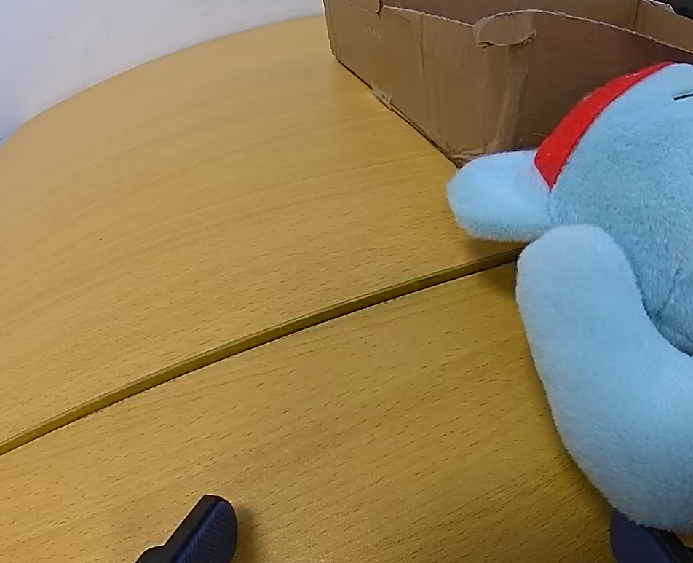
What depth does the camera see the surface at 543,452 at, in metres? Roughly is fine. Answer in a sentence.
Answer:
The distance between the lens and the surface at 543,452 is 0.12 m.
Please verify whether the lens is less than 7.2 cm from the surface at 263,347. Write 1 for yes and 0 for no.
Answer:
0
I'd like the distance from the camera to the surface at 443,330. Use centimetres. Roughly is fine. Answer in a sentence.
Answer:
The surface at 443,330 is at a depth of 17 cm.
